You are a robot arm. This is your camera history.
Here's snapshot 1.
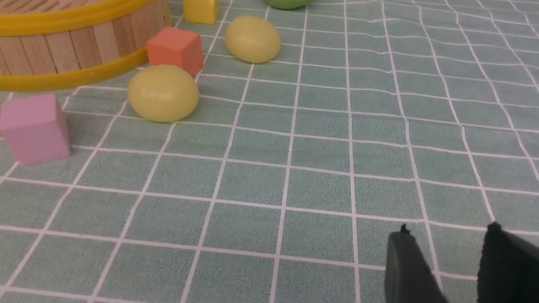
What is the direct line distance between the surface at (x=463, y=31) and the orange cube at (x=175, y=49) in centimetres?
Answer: 33.8
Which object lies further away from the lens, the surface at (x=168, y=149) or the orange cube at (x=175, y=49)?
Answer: orange cube at (x=175, y=49)
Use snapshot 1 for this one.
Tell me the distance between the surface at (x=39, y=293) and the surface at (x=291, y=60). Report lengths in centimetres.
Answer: 29.2
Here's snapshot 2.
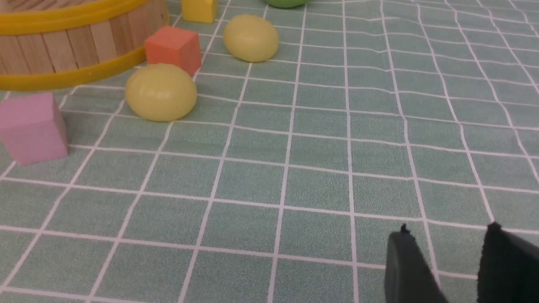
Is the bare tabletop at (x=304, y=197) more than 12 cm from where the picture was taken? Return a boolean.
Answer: True
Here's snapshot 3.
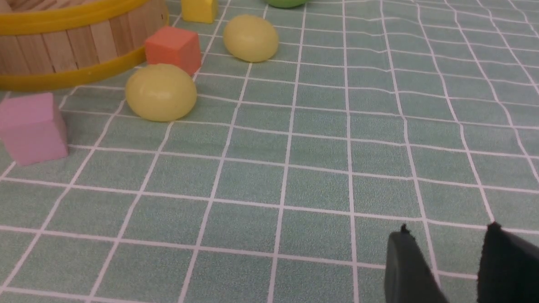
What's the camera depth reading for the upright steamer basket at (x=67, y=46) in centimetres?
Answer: 36.0
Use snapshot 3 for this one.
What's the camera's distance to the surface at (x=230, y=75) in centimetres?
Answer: 40.2
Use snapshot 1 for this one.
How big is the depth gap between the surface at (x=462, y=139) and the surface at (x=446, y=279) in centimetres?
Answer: 10.0
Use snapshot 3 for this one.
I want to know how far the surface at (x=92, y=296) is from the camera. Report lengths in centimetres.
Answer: 22.9
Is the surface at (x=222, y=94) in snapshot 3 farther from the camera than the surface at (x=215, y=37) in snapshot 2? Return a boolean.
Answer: False
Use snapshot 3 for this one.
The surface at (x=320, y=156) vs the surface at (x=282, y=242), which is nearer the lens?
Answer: surface at (x=282, y=242)
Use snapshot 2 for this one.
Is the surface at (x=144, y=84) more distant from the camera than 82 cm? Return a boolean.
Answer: False
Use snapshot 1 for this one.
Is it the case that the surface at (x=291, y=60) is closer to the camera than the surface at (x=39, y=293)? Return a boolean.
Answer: False
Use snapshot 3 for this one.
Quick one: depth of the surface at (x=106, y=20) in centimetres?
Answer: 37.1
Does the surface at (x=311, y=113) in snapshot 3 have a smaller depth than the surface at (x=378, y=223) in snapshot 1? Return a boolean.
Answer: False
